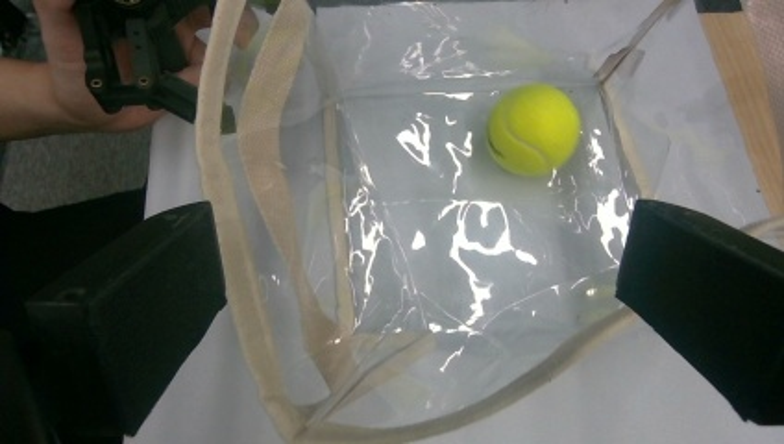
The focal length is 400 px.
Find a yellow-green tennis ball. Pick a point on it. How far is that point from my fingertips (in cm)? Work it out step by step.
Where the fingertips would meet: pixel (423, 245), depth: about 11.2 cm
Yellow-green tennis ball: pixel (535, 115), depth: about 26.9 cm
Ahead = object depth - fingertip depth = 26.9 - 11.2 = 15.7 cm
Right of the fingertips: about 8.8 cm
Down from the fingertips: about -7.8 cm
Total distance = sqrt(ahead^2 + right^2 + down^2) = sqrt(15.7^2 + 8.8^2 + (-7.8)^2) = 19.6 cm
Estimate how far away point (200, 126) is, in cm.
13.6
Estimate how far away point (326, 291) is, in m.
0.296
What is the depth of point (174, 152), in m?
0.328
